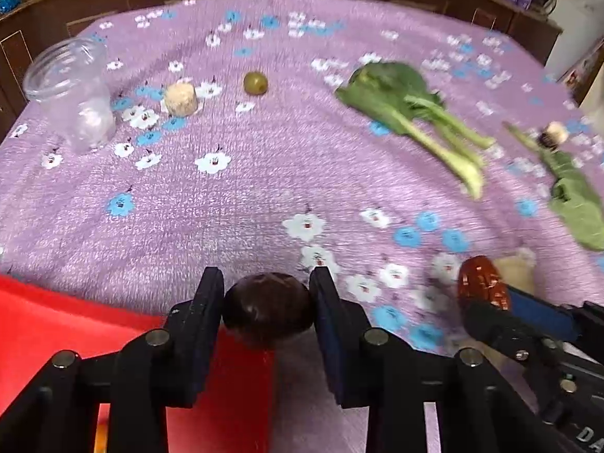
<question>Who is nearer to the camera, the beige chunk or the dark brown round fruit at (268, 313)?
[A] the beige chunk
[B] the dark brown round fruit</question>
<answer>B</answer>
<question>How wide must the gripper open to fit around the dark brown round fruit at (268, 313)?
[A] 3 cm
[B] 1 cm
[C] 2 cm</question>
<answer>A</answer>
<question>Depth reading at the small green fruit at (254, 81)?
[A] 15 cm
[B] 58 cm
[C] 115 cm
[D] 29 cm</question>
<answer>D</answer>
